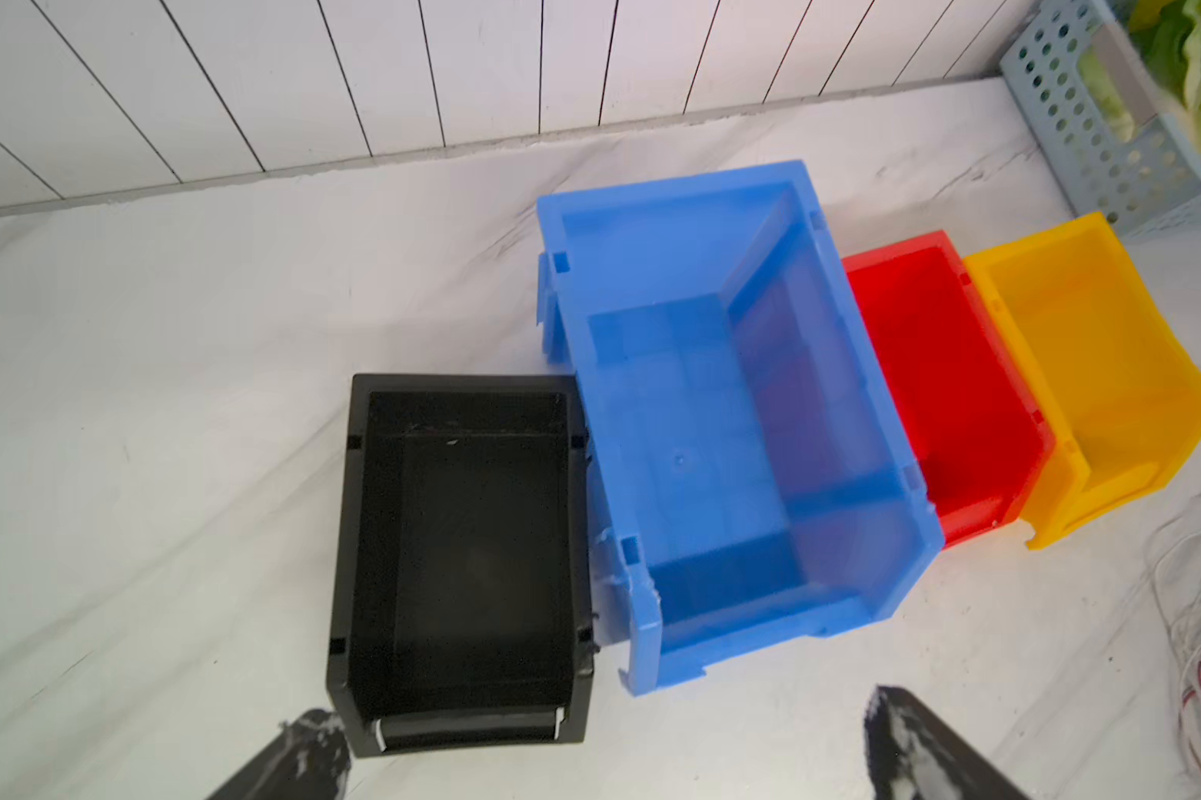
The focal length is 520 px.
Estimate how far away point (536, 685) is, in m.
0.304
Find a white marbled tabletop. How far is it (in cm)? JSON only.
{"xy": [129, 449], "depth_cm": 31.5}
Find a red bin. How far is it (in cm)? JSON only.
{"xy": [946, 366], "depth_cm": 33.4}
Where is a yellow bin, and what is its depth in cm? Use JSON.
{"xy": [1090, 353], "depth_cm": 35.7}
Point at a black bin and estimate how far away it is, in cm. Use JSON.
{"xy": [370, 529], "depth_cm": 26.2}
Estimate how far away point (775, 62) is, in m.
0.404
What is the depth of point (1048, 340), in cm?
38.0
